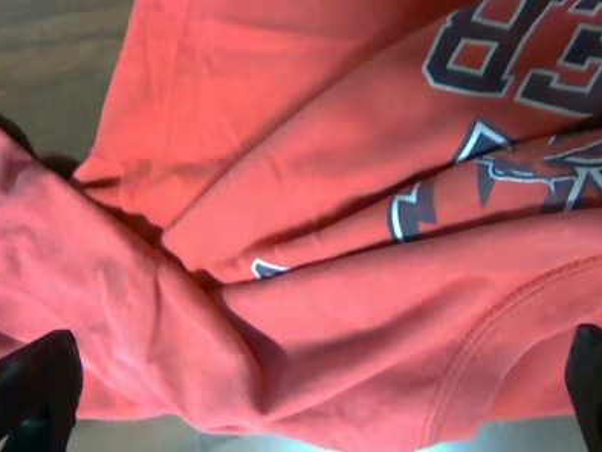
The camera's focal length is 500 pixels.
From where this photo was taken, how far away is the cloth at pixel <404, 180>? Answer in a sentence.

The z-distance from the camera to the cloth at pixel <404, 180> is 19.6 centimeters.

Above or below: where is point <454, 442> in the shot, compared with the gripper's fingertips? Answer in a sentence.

In the shot, point <454, 442> is below the gripper's fingertips.

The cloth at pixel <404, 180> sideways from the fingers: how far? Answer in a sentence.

I need to move sideways to line up with the cloth at pixel <404, 180>, and the move is 3.3 centimeters to the right.

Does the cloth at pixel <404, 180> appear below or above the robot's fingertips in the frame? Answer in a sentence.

In the frame, the cloth at pixel <404, 180> is above the robot's fingertips.

